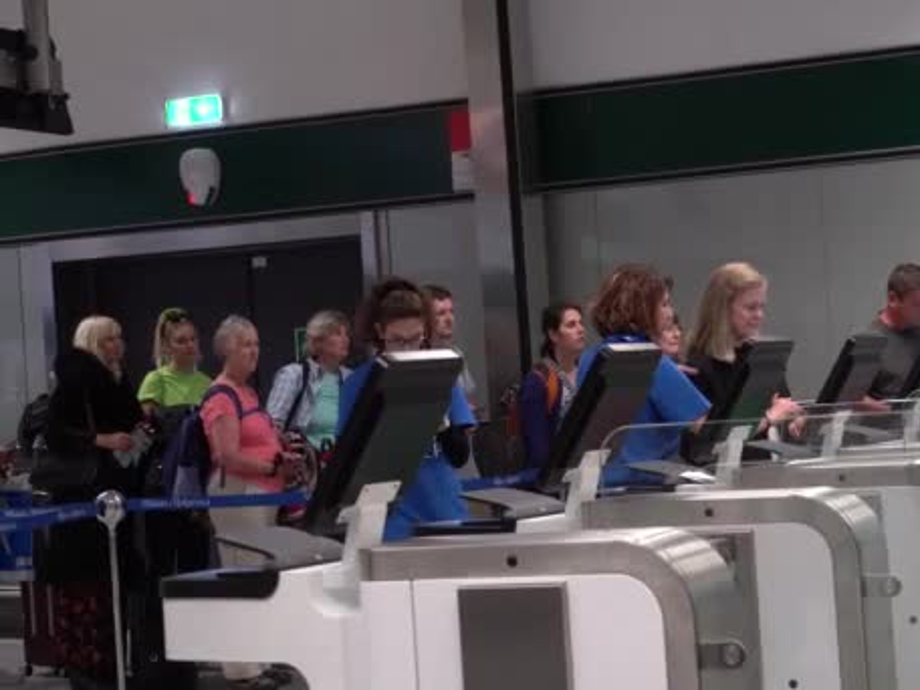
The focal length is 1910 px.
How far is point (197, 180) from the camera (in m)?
10.703
